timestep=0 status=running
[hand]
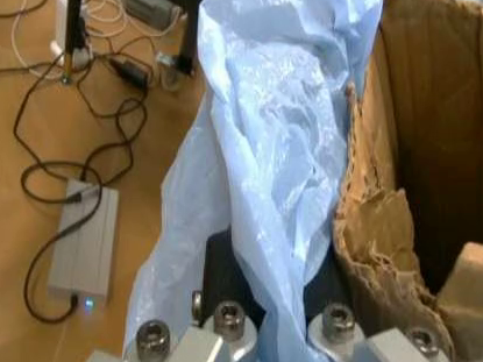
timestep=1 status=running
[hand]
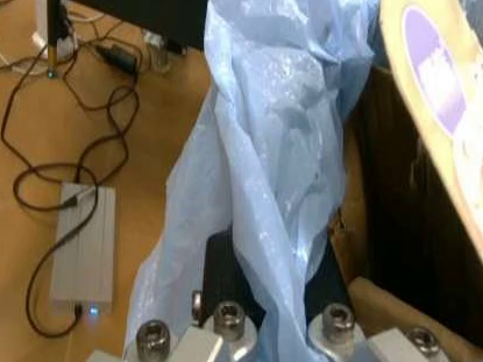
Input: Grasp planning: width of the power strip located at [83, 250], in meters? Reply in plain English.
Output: I'd put it at 0.129 metres.
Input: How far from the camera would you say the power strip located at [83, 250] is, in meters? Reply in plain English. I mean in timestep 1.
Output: Approximately 0.895 metres.
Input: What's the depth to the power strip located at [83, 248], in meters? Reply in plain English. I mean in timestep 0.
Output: Its depth is about 0.921 metres.
